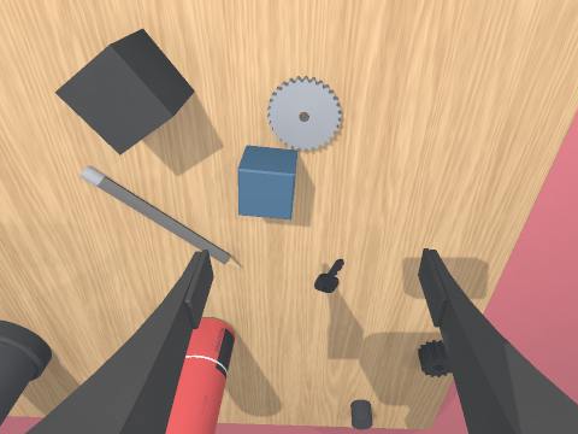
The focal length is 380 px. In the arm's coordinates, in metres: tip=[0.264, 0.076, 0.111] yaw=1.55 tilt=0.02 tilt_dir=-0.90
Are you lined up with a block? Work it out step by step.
Block: at (266, 182)
Spot straight below the gripper: (318, 130)
Error right in the image ≈ -0.034 m
Error up in the image ≈ -0.025 m
Image right, in the arm's axes = (cos(yaw), sin(yaw)) = (cos(1.55), sin(1.55)) = (0.021, 1.000)
Image up, in the arm's axes = (-sin(yaw), cos(yaw)) = (-1.000, 0.021)
Move = error right × image right + error up × image up = -0.034 × (0.021, 1.000) + (-0.025) × (-1.000, 0.021) = (0.024, -0.035) m
New position = tip + move = (0.264, 0.076) + (0.024, -0.035) = (0.288, 0.041) m
Length of the move = √(0.024² + (-0.035)²) = 0.042 m
Lined up (within 0.02 m)? 0.042 ≥ 0.02, so no
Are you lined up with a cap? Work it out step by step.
Cap: at (361, 414)
Spot straight below the gripper: (318, 130)
Error right in the image ≈ 0.055 m
Error up in the image ≈ -0.362 m
Image right, in the arm's axes = (cos(yaw), sin(yaw)) = (cos(1.55), sin(1.55)) = (0.021, 1.000)
Image up, in the arm's axes = (-sin(yaw), cos(yaw)) = (-1.000, 0.021)
Move = error right × image right + error up × image up = 0.055 × (0.021, 1.000) + (-0.362) × (-1.000, 0.021) = (0.363, 0.047) m
New position = tip + move = (0.264, 0.076) + (0.363, 0.047) = (0.627, 0.123) m
Length of the move = √(0.363² + 0.047²) = 0.366 m
Lined up (within 0.02 m)? 0.366 ≥ 0.02, so no
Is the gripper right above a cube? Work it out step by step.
Cube: at (127, 91)
Spot straight below the gripper: (318, 130)
Error right in the image ≈ -0.106 m
Error up in the image ≈ 0.039 m
Image right, in the arm's axes = (cos(yaw), sin(yaw)) = (cos(1.55), sin(1.55)) = (0.021, 1.000)
Image up, in the arm's axes = (-sin(yaw), cos(yaw)) = (-1.000, 0.021)
Move = error right × image right + error up × image up = -0.106 × (0.021, 1.000) + 0.039 × (-1.000, 0.021) = (-0.041, -0.105) m
New position = tip + move = (0.264, 0.076) + (-0.041, -0.105) = (0.223, -0.029) m
Length of the move = √((-0.041)² + (-0.105)²) = 0.113 m
Lined up (within 0.02 m)? 0.113 ≥ 0.02, so no
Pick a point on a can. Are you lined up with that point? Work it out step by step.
Can: at (202, 379)
Spot straight below the gripper: (318, 130)
Error right in the image ≈ -0.100 m
Error up in the image ≈ -0.205 m
Image right, in the arm's axes = (cos(yaw), sin(yaw)) = (cos(1.55), sin(1.55)) = (0.021, 1.000)
Image up, in the arm's axes = (-sin(yaw), cos(yaw)) = (-1.000, 0.021)
Move = error right × image right + error up × image up = -0.100 × (0.021, 1.000) + (-0.205) × (-1.000, 0.021) = (0.203, -0.104) m
New position = tip + move = (0.264, 0.076) + (0.203, -0.104) = (0.467, -0.028) m
Length of the move = √(0.203² + (-0.104)²) = 0.228 m
Lined up (within 0.02 m)? 0.228 ≥ 0.02, so no
